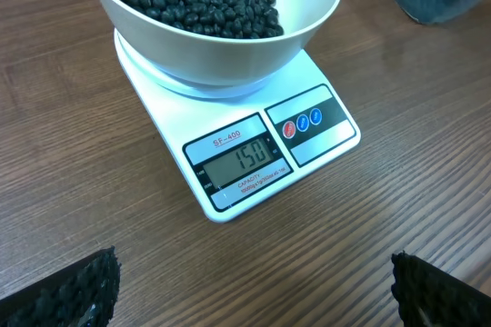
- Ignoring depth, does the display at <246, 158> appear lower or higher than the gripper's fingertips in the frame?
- higher
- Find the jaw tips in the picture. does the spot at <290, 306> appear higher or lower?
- lower
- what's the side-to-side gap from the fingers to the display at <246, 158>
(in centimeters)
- 1.1 centimeters left
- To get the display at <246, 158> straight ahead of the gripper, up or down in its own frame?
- down
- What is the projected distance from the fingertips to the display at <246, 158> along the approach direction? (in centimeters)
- 13.1 centimeters
